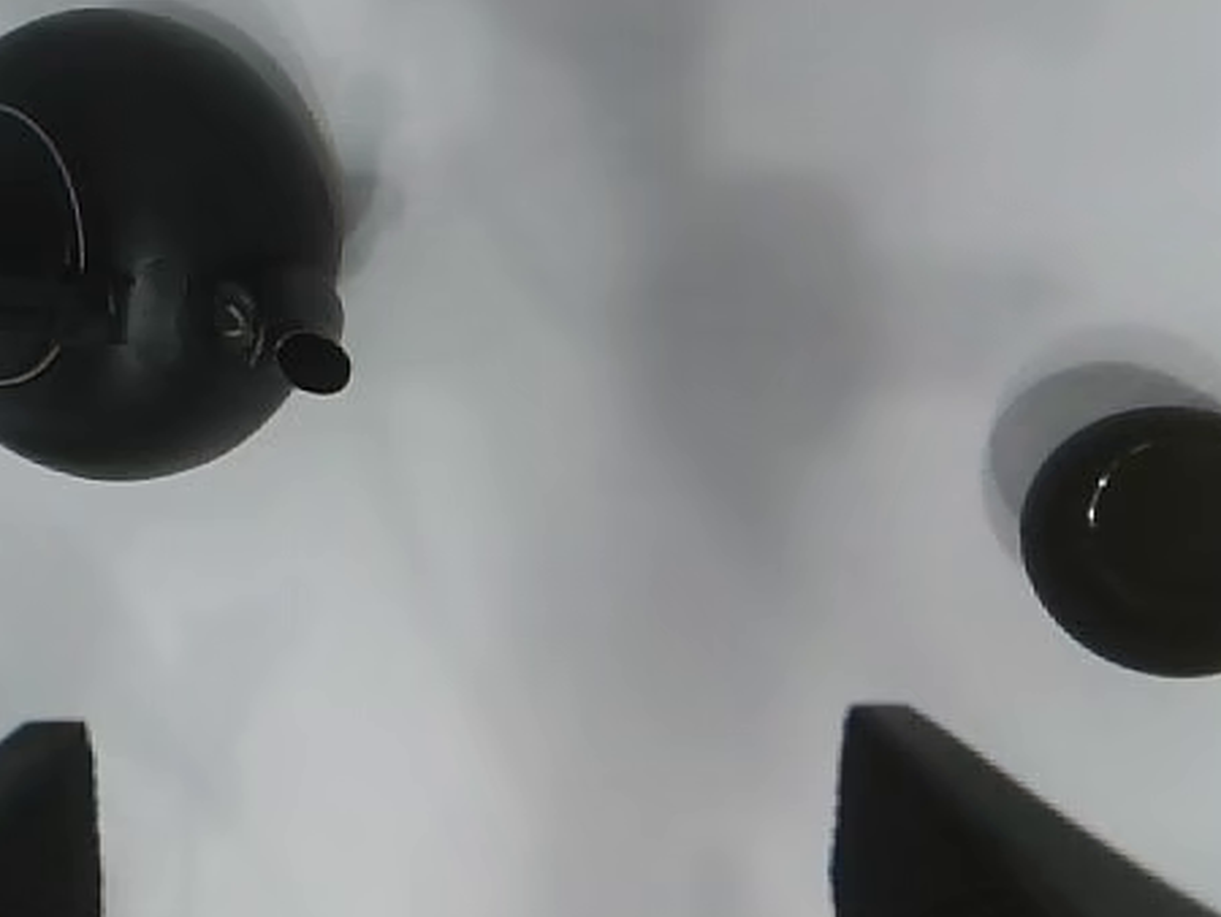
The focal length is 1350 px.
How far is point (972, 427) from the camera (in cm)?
30.9
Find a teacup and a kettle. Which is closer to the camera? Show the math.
Teacup: at (1162, 535), depth ≈ 27.4 cm
Kettle: at (120, 248), depth ≈ 32.4 cm
Depths: 27.4 < 32.4
Closer: teacup
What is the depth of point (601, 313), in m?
0.357
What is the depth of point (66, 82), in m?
0.334
